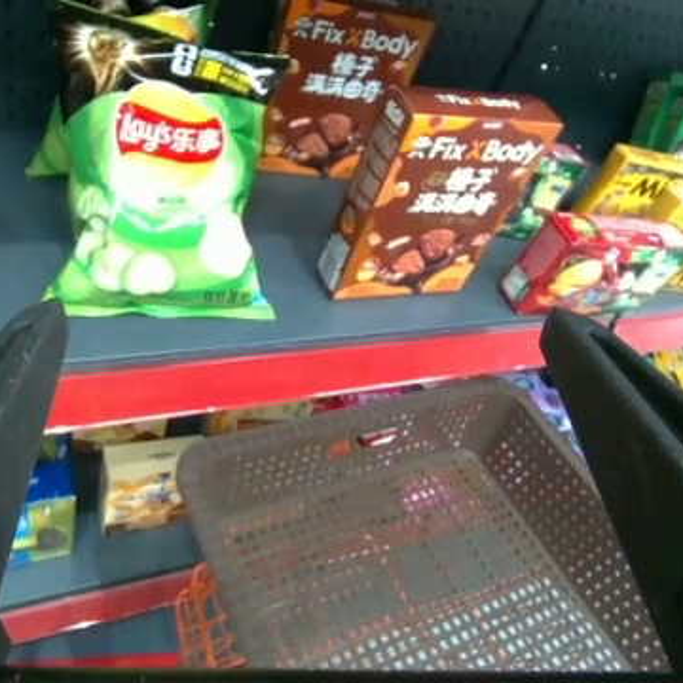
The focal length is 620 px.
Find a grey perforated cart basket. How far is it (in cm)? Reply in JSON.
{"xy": [405, 530], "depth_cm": 57.0}
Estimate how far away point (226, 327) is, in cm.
47.6
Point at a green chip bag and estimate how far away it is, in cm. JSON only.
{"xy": [164, 101], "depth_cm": 43.4}
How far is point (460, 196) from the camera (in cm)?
47.6
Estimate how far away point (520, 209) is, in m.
0.66
